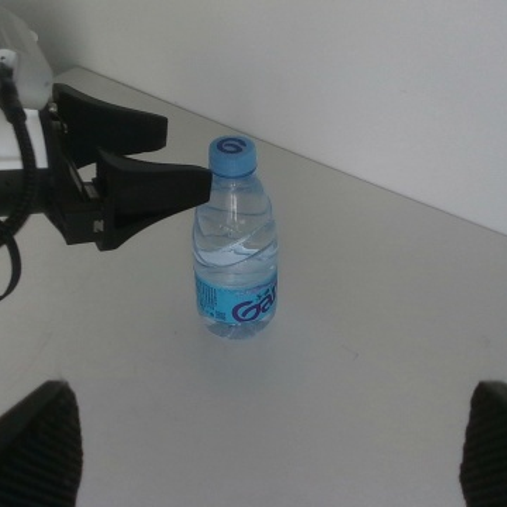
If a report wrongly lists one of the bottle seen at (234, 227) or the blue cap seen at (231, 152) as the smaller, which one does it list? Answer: the bottle
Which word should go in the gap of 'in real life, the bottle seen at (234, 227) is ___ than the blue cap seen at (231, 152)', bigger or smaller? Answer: bigger
